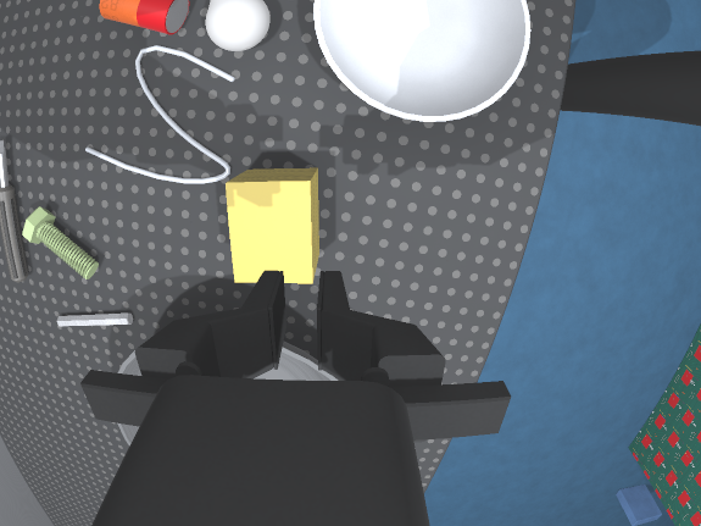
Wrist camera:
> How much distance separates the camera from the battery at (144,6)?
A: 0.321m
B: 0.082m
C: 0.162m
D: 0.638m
C
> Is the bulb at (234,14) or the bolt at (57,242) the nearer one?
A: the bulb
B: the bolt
A
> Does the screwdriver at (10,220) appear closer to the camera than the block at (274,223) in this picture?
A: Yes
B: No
B
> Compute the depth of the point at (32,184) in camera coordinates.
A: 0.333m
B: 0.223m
B
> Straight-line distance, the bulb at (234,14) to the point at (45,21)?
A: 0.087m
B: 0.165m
B
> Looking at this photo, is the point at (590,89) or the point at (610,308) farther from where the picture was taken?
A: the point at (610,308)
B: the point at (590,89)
A
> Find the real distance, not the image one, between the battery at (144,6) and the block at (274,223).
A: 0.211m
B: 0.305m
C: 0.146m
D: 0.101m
C
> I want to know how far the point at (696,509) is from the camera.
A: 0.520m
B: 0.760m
B
